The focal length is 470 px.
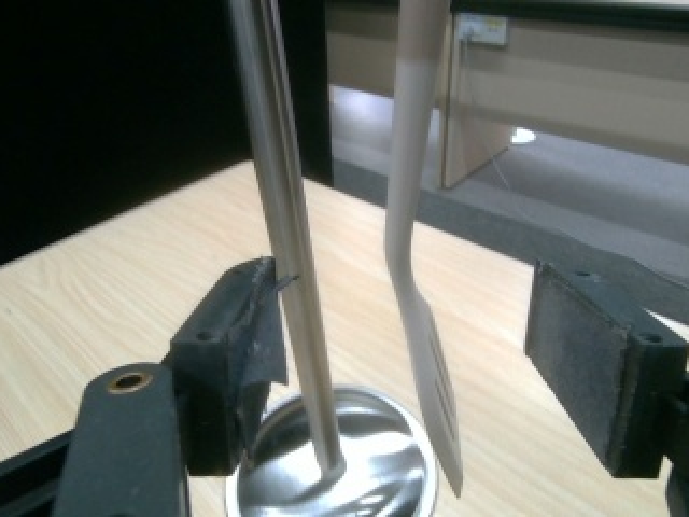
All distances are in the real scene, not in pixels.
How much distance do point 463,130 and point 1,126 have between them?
1566 mm

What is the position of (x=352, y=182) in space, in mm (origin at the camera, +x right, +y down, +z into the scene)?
(37, -359, 2205)

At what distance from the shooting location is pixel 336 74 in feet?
6.776

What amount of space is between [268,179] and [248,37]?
59mm

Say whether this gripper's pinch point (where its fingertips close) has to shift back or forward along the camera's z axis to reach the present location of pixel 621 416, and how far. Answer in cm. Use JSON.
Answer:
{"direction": "back", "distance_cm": 4.0}

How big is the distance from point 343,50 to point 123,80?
1086 millimetres

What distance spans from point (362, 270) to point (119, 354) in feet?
0.810

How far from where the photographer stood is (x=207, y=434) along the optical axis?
74 mm

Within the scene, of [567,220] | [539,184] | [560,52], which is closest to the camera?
[560,52]

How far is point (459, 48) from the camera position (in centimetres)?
170.6

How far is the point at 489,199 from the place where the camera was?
1983mm

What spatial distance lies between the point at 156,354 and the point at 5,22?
897 mm

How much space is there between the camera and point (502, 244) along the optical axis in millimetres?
1730

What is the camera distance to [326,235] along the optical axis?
0.562 metres

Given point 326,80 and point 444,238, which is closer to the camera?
point 444,238

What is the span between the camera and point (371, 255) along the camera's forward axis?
0.527m

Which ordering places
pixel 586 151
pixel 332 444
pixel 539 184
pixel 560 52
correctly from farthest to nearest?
pixel 586 151 → pixel 539 184 → pixel 560 52 → pixel 332 444

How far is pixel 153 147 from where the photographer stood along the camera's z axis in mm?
1273

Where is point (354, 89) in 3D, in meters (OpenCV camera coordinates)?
(0.044, -0.740, 2.046)

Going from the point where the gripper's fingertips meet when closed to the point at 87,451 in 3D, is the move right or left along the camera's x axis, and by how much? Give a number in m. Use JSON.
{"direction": "left", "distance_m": 0.042}

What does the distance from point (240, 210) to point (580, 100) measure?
136.6 cm

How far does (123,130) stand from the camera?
3.914 feet

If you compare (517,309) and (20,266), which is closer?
(517,309)

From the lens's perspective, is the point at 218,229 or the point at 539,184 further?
the point at 539,184

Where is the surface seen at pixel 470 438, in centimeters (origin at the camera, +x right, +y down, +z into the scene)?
(9.3, 13.3, 34.3)

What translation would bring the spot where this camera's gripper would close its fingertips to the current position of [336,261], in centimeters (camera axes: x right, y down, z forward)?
(-2.1, -0.3, 40.8)

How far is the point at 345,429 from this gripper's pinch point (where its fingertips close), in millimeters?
263
